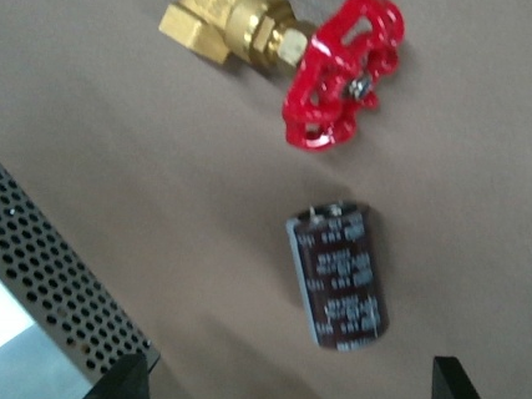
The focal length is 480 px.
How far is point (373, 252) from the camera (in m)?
0.171
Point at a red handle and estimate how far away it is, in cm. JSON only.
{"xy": [345, 60], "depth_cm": 12.8}
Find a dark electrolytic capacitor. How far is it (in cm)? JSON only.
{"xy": [329, 235], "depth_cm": 16.1}
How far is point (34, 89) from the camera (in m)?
0.185
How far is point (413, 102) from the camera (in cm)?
17.4
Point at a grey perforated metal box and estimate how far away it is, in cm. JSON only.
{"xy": [21, 328], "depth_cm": 16.5}
